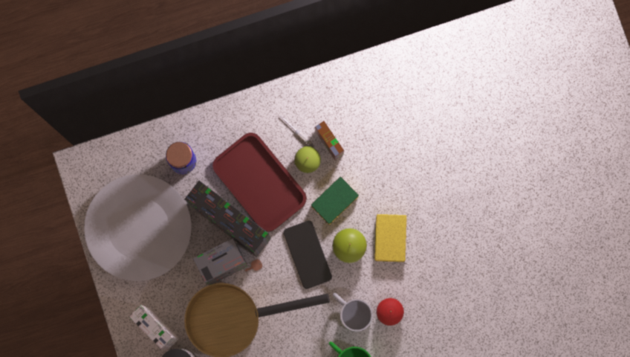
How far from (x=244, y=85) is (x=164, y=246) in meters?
0.76

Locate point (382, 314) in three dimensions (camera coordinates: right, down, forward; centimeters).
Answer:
(15.5, 31.4, 379.5)

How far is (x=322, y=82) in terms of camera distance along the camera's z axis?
12.824ft

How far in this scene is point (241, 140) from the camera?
12.726 ft

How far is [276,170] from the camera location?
388.3cm

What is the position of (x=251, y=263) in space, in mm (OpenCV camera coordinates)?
(-149, 200, 3859)

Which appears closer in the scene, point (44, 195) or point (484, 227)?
point (484, 227)

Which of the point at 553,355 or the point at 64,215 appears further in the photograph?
the point at 64,215

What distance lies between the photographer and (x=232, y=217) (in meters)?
3.70

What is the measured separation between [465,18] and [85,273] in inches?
56.55

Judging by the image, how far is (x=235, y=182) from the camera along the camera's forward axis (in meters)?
3.88

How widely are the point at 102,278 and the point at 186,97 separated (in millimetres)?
699

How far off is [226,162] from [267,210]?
0.15 meters

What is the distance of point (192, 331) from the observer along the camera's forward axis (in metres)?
3.84

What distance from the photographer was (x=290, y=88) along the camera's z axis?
3.91 meters

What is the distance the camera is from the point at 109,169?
388.6cm

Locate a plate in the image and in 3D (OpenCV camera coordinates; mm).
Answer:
(137, 227), at (-418, 116, 3866)

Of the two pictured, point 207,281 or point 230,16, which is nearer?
point 207,281
